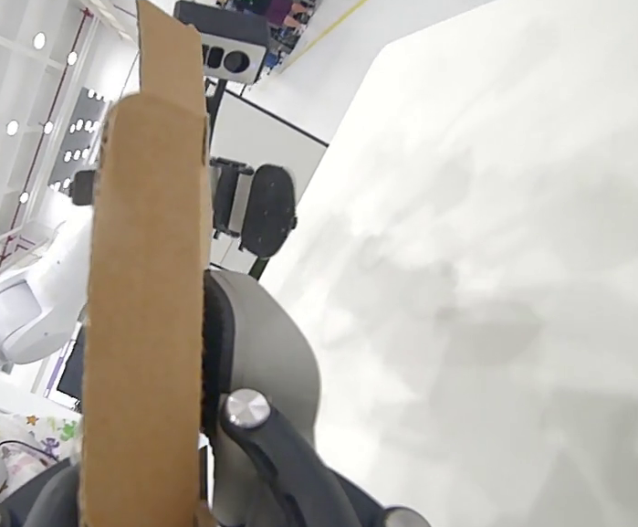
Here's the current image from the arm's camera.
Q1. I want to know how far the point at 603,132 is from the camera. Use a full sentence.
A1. The range from the camera to the point at 603,132 is 25.6 cm.

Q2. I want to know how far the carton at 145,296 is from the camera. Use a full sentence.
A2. The range from the camera to the carton at 145,296 is 7.1 cm.

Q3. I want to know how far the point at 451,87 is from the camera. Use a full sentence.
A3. The range from the camera to the point at 451,87 is 41.7 cm.

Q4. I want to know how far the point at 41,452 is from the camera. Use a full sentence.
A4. The range from the camera to the point at 41,452 is 79.2 cm.

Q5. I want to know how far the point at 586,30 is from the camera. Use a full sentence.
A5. The range from the camera to the point at 586,30 is 30.0 cm.

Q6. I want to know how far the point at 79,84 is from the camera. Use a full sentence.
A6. The range from the camera to the point at 79,84 is 547.3 cm.

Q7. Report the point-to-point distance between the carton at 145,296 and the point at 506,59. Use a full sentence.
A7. A straight line from the carton at 145,296 to the point at 506,59 would be 36.8 cm long.

